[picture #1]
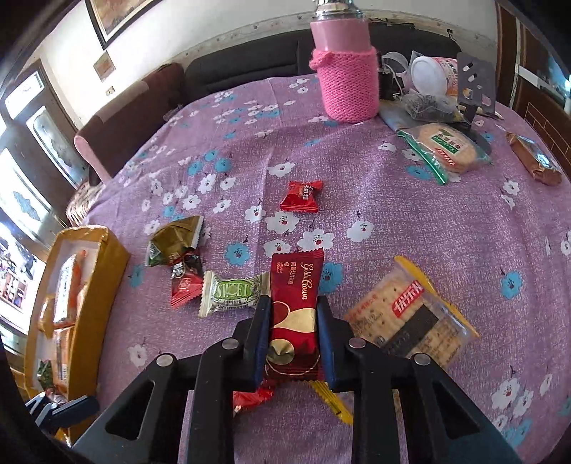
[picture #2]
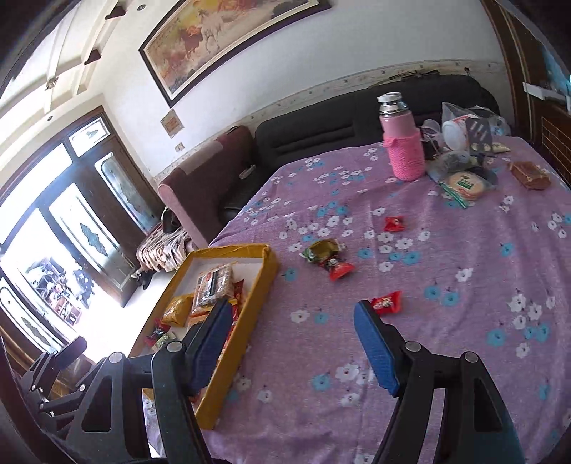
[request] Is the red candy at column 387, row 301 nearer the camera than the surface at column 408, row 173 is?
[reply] yep
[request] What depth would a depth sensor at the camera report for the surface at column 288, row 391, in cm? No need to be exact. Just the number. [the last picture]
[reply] 22
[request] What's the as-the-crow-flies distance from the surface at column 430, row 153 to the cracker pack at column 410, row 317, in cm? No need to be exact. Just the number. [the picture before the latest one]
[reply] 17
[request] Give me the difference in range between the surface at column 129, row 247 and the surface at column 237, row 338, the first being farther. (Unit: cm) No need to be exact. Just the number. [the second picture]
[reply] 229
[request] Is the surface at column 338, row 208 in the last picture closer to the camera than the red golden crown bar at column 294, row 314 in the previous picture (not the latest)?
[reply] nope
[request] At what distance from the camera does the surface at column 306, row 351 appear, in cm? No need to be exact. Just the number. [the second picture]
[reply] 25
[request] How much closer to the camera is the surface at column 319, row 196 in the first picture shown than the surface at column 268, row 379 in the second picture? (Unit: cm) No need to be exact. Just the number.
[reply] 5
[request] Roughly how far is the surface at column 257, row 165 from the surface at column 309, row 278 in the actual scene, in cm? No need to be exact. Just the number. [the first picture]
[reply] 16
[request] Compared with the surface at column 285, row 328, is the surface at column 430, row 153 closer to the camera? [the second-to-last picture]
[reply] nope
